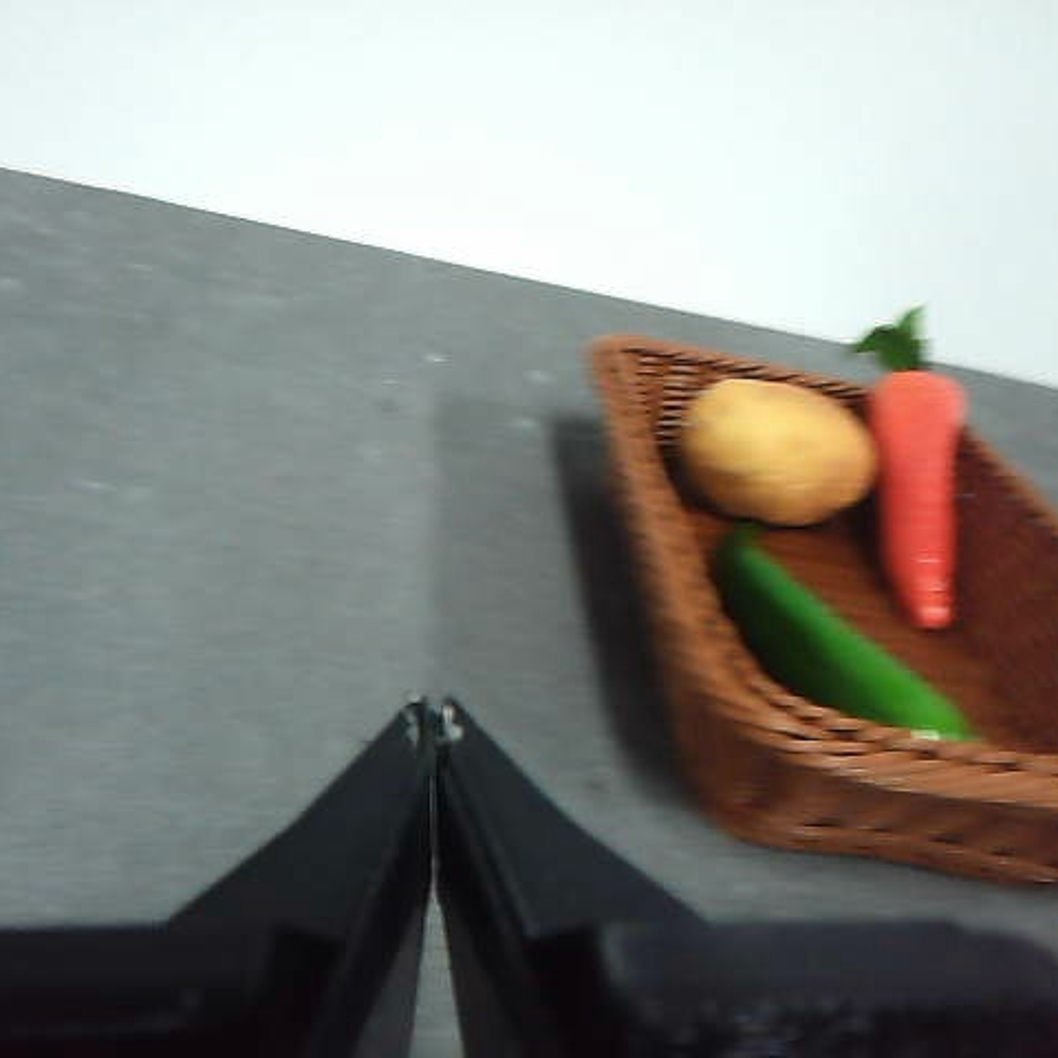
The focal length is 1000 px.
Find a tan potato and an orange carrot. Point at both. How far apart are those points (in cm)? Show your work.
Tan potato: at (779, 452), depth ~ 42.0 cm
Orange carrot: at (918, 490), depth ~ 43.6 cm
Gap across the image ~ 6.7 cm
Depth gap = 43.6 - 42.0 = 1.6 cm
Total distance = sqrt(gap across the image**2 + depth gap**2) = sqrt(6.7**2 + 1.6**2) = 6.9 cm
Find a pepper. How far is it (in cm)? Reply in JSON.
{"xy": [834, 651], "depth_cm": 33.1}
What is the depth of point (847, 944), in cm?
5.6
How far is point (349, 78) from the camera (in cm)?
67.9
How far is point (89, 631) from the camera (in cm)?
31.2
